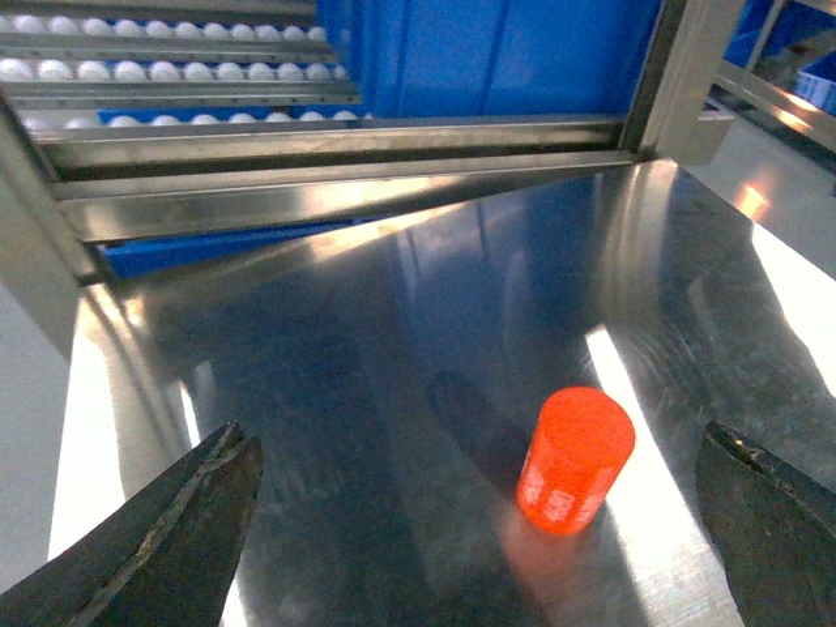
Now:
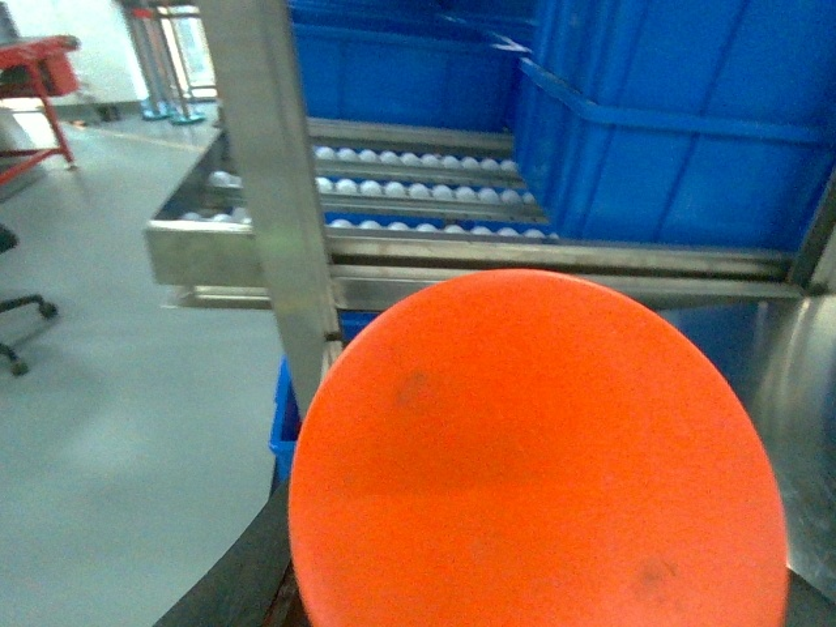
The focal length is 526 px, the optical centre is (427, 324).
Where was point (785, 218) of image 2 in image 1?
[615, 76]
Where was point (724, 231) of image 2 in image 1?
[554, 96]
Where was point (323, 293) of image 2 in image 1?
[52, 223]
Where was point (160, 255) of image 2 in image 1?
out of view
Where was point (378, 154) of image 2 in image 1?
[141, 26]
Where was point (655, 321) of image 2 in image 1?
moved
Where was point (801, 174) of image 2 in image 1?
[627, 22]
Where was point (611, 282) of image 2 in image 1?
[436, 167]
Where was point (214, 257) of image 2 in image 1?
out of view
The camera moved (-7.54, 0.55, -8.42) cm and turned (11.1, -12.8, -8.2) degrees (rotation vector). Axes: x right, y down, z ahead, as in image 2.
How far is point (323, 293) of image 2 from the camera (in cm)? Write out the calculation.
In image 1: (52, 223)
Lens distortion: small
With the camera's turn undone = (52, 223) rotated by (-11.1, 12.8, 8.2) degrees = (222, 294)
Shift in x = 222 - 323 = -101 px
Pixels from centre = 222 - 427 = -205 px
Depth = (focal length · move right - pixels from centre · move ahead) / shift = (526 · (-7.54) - (-205) · (-8.42)) / (-101) = (-3966.04 - 1726.1) / (-101) = -5692.14 / (-101) = 56.4 cm
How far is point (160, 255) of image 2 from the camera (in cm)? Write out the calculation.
In image 1: out of view, so can't triangulate
Depth by eye ≈ 55.6 cm
